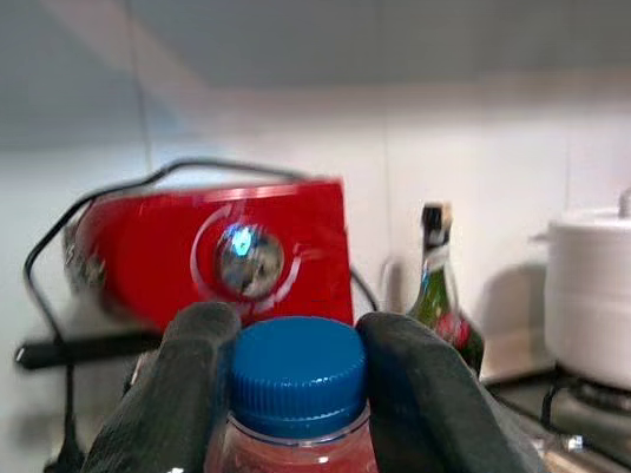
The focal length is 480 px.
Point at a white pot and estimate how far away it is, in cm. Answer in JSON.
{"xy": [589, 282], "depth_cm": 48.8}
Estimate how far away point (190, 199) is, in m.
0.331
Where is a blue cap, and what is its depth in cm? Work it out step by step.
Location: (297, 383)
Edge pixels: (232, 378), (363, 378)
Size in the image = 363 - 232 = 131 px
Real size: about 2.3 cm
Distance from the camera = focal length * real size / size in the image = 480 * 2.3 / 131 = 8.4 cm
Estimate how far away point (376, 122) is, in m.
0.565
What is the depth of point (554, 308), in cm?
53.7
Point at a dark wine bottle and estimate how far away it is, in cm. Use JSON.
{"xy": [436, 307], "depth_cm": 52.1}
